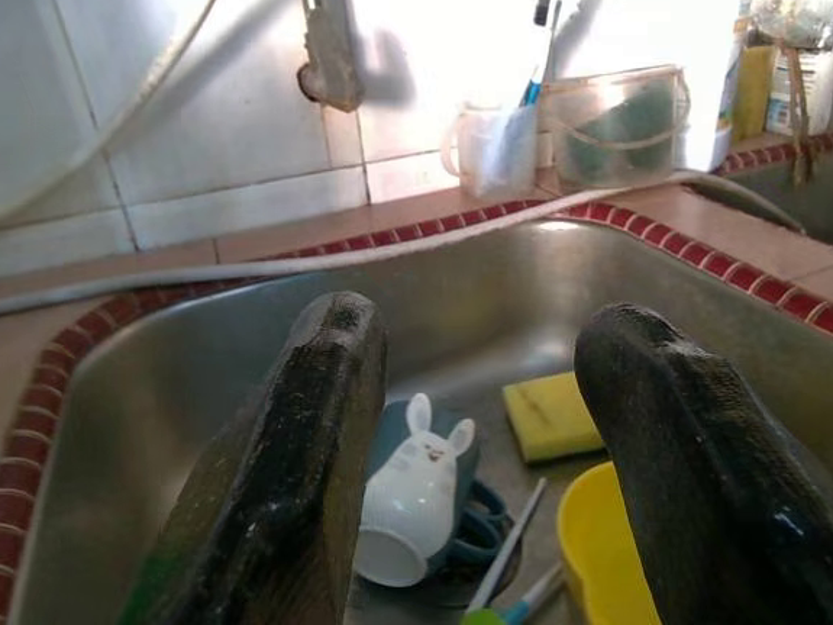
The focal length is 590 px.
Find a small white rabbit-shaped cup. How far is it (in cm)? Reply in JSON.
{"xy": [410, 487], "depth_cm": 35.4}
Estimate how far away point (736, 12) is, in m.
0.486
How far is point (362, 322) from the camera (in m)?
0.092
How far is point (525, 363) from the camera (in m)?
0.525
